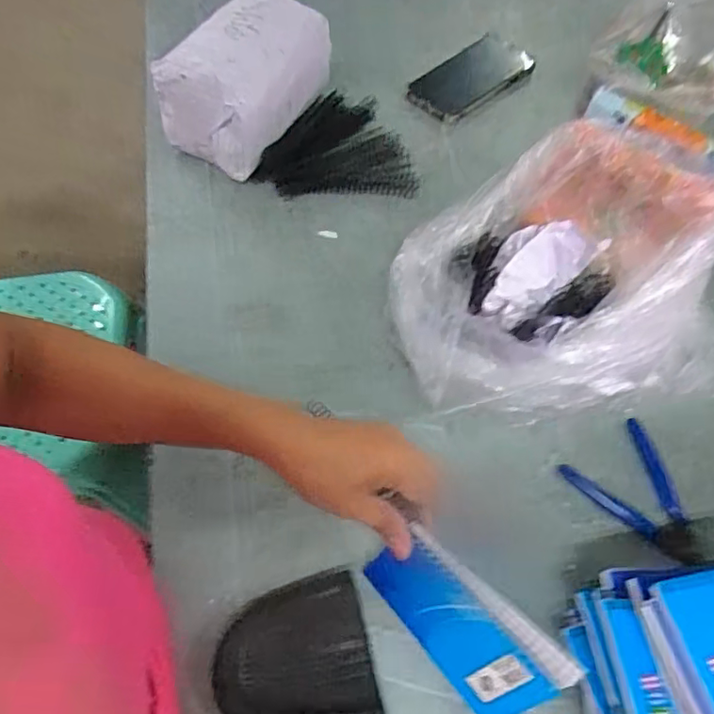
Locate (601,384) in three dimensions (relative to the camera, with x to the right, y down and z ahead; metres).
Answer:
(0.189, 0.022, 0.447)

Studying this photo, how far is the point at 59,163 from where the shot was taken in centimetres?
66.5

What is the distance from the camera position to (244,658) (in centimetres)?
38.5

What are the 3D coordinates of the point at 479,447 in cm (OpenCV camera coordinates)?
(10.3, 7.7, 48.3)

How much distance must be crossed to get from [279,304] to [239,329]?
0.046m

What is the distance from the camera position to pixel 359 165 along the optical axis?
0.640 meters

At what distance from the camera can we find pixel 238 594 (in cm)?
41.5

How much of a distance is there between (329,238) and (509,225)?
182mm

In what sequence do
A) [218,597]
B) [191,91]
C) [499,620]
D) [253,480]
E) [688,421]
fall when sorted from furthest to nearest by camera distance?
1. [191,91]
2. [688,421]
3. [253,480]
4. [218,597]
5. [499,620]

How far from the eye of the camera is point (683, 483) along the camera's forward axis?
1.598 ft

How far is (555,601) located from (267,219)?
445 mm

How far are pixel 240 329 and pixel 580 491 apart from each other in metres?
0.329

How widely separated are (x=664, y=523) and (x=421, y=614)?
220mm

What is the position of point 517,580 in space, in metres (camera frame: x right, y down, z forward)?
(0.121, 0.170, 0.435)

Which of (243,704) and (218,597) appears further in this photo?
(218,597)

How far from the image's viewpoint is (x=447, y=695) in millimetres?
394

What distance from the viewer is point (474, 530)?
453 millimetres

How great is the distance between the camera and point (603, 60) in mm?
725

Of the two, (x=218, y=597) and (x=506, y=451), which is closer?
(x=218, y=597)

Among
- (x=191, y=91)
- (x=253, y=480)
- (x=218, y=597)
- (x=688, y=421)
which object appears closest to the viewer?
(x=218, y=597)

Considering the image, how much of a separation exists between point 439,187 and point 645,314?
0.851 ft

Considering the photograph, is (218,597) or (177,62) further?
(177,62)

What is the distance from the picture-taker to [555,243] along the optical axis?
1.582ft
